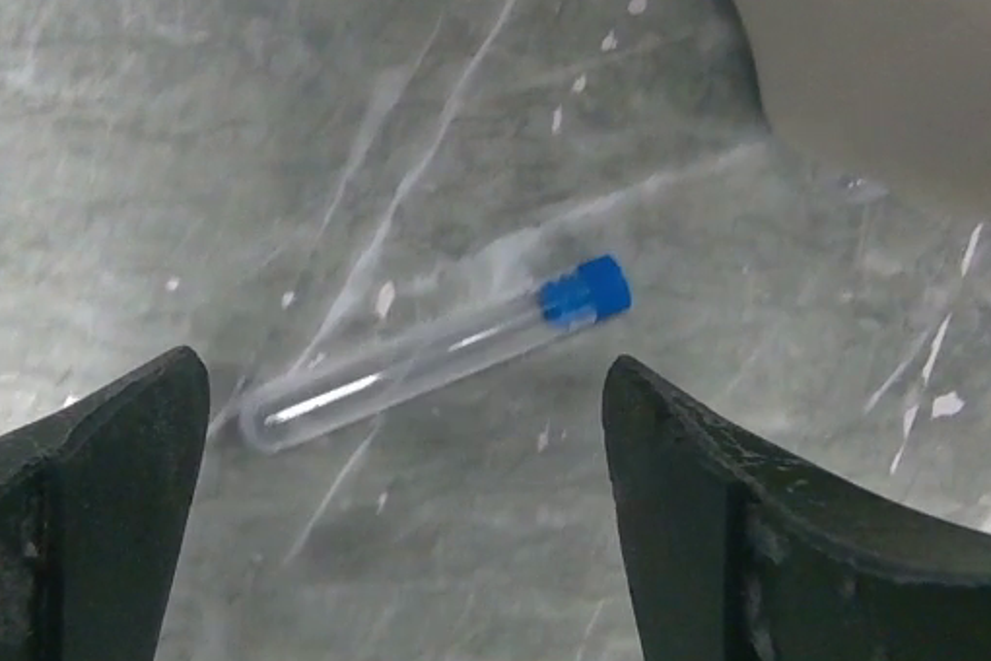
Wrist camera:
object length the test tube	87 millimeters
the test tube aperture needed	14 millimeters
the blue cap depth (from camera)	176 millimeters
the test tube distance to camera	178 millimeters
